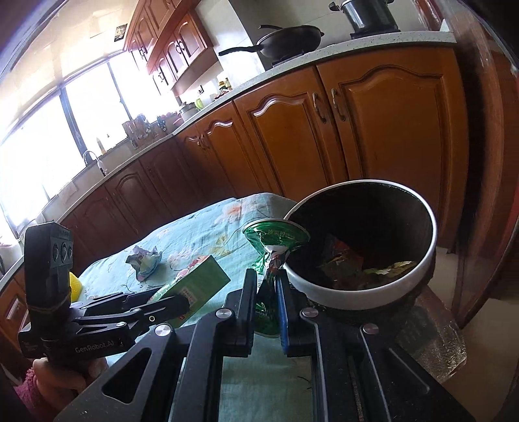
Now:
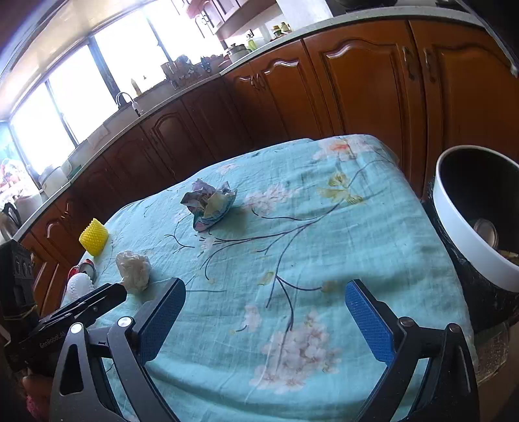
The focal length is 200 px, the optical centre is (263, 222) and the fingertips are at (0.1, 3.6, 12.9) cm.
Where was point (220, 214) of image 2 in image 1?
[150, 269]
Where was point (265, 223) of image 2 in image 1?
[174, 274]
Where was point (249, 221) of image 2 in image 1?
[167, 273]
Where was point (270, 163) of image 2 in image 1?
[189, 228]
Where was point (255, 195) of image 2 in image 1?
[174, 255]
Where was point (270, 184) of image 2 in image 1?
[184, 245]
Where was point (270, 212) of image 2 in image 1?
[178, 266]
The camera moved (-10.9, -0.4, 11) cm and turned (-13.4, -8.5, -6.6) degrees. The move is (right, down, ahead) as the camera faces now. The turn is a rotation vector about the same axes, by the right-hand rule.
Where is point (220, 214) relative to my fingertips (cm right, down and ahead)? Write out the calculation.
Same point in image 1: (150, 269)
Lens distortion: too large to triangulate
Estimated depth ≈ 25.2 cm
Right of the camera = (x - centre x) × depth / focal length = (220 - 263) × 25.2 / 200 = -5.4 cm
Down from the camera = (y - centre y) × depth / focal length = (214 - 222) × 25.2 / 200 = -1.0 cm
Offset = (right, down, depth) - fingertips = (-5.4, -1.0, 25.2) - (0.1, 3.6, 12.9) = (-5.5, -4.6, 12.3) cm
Between the fingers? no
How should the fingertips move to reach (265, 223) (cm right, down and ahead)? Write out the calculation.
Same point in image 1: (174, 274)
Lens distortion: too large to triangulate
Estimated depth ≈ 22.4 cm
Right of the camera = (x - centre x) × depth / focal length = (265 - 263) × 22.4 / 200 = 0.2 cm
Down from the camera = (y - centre y) × depth / focal length = (223 - 222) × 22.4 / 200 = 0.1 cm
Offset = (right, down, depth) - fingertips = (0.2, 0.1, 22.4) - (0.1, 3.6, 12.9) = (0.1, -3.5, 9.5) cm
Between the fingers? no
